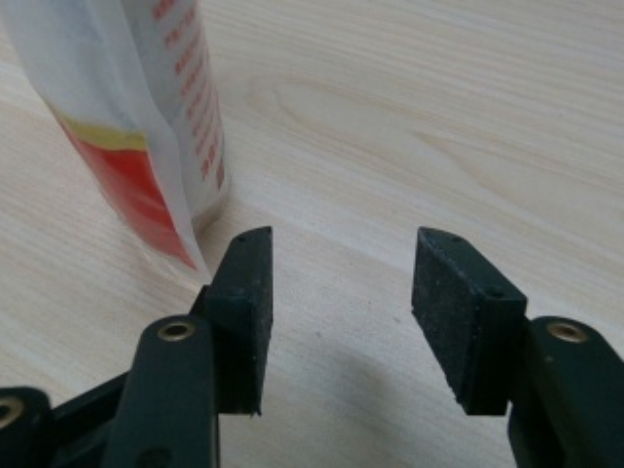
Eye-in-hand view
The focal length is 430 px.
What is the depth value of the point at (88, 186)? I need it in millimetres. 162 millimetres
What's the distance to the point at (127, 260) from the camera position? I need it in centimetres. 14.4 centimetres
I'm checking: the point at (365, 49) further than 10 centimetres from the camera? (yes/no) yes
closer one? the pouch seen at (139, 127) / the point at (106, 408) the point at (106, 408)
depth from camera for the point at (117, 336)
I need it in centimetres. 12.9 centimetres
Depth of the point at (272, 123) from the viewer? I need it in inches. 7.4 inches
